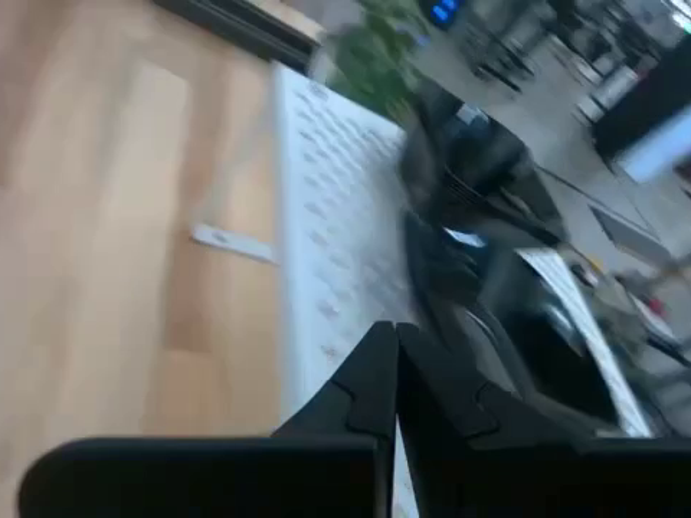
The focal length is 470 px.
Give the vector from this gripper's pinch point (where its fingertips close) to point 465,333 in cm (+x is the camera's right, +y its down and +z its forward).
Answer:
(3.3, 0.8, 6.2)

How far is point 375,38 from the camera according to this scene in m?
0.461

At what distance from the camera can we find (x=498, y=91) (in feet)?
13.712

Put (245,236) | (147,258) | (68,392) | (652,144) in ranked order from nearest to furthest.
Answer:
(68,392), (147,258), (245,236), (652,144)

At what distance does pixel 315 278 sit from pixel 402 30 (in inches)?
16.20

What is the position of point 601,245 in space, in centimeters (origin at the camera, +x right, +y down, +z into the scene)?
(188.7, -10.1, 343.2)

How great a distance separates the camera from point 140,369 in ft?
0.838

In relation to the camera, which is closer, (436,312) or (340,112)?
(436,312)

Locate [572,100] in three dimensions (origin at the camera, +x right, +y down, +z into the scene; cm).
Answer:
(244.6, -171.5, 501.6)

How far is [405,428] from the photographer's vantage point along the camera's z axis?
0.295 ft

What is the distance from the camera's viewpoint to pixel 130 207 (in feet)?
1.024

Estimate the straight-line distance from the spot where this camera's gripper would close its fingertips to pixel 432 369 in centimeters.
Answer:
2.9

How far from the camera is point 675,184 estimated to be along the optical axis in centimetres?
491.7

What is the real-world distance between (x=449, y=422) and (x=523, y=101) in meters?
4.965

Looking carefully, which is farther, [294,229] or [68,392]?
[68,392]

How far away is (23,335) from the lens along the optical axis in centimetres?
23.2

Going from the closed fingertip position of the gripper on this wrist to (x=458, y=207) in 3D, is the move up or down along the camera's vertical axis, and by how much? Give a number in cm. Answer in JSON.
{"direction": "up", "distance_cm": 4.2}

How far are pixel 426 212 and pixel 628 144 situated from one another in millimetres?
5253

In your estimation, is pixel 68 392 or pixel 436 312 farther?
pixel 68 392

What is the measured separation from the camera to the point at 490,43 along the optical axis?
173.12 inches

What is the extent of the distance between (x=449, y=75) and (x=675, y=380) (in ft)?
8.559

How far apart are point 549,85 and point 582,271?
2897mm

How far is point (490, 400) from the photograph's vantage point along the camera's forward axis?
0.068 meters

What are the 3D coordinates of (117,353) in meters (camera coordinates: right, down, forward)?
(-0.123, 0.051, 0.253)

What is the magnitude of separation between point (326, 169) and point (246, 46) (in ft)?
1.223

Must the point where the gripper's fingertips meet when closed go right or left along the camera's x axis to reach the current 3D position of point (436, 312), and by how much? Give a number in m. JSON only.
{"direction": "right", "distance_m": 0.022}

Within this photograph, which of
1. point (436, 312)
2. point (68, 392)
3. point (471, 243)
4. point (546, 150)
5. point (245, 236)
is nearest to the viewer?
point (436, 312)
